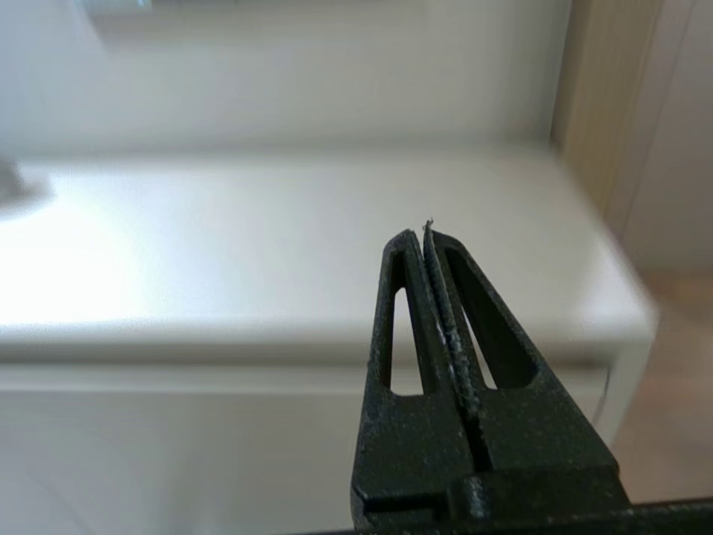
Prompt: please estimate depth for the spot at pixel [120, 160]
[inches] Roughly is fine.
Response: ~26 inches

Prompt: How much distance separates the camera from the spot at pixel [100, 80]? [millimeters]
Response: ~575 millimeters

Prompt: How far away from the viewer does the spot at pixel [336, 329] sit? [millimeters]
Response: ~379 millimeters

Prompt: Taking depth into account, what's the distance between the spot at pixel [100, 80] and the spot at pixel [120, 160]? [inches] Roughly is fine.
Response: ~4 inches

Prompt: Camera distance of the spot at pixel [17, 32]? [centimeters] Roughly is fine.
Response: ~55 centimeters

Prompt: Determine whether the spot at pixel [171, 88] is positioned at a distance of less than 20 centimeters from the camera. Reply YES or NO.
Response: NO

